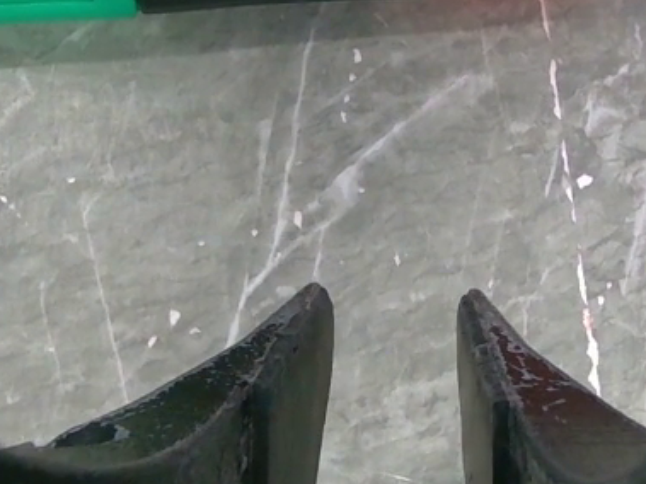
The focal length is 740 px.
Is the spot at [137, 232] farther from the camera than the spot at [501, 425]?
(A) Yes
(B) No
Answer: (A) Yes
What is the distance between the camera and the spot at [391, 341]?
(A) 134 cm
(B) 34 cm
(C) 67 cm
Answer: (B) 34 cm
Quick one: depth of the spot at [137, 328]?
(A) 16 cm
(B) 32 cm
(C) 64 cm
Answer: (B) 32 cm
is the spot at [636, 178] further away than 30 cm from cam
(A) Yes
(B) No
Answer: (A) Yes
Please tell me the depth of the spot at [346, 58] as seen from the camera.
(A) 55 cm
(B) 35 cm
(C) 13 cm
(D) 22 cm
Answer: (B) 35 cm
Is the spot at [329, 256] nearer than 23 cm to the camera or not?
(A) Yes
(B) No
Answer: (B) No
